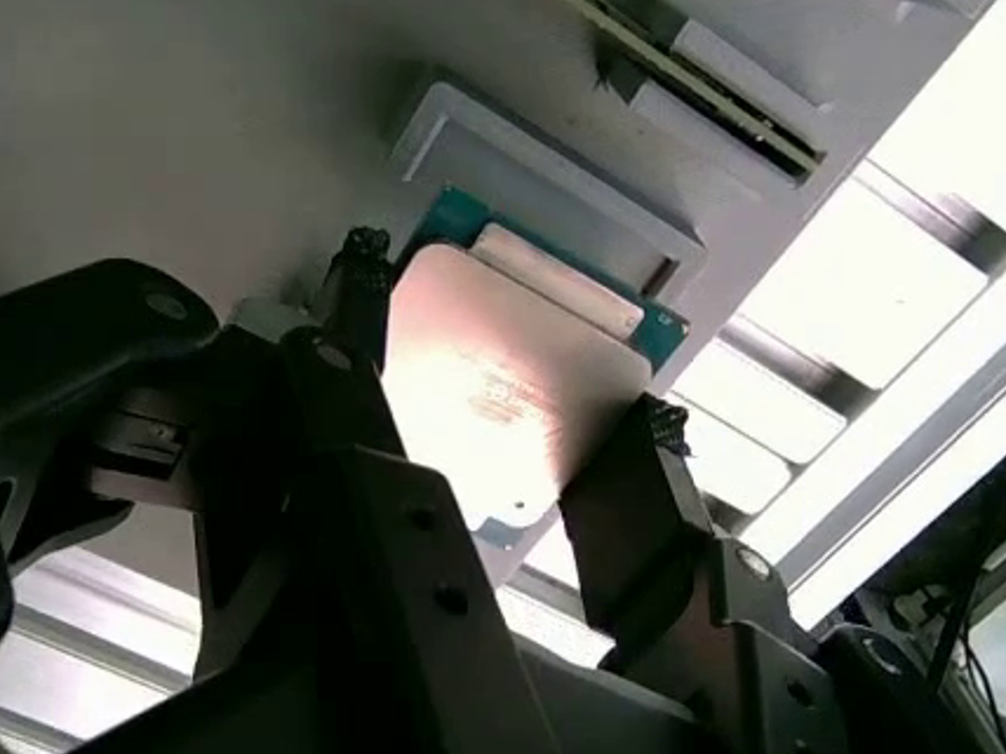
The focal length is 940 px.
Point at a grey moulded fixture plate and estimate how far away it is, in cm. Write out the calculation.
Position in the image: (459, 142)
Edge pixels: (404, 129), (677, 276)
Span in pixels = sqrt((677 - 404)^2 + (276 - 129)^2) = 310 px
Actual span: about 5.5 cm
Depth = focal length * actual span / span in pixels = 940 * 5.5 / 310 = 16.7 cm
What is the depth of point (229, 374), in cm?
10.7
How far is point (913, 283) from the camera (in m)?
0.19
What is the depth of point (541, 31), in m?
0.16
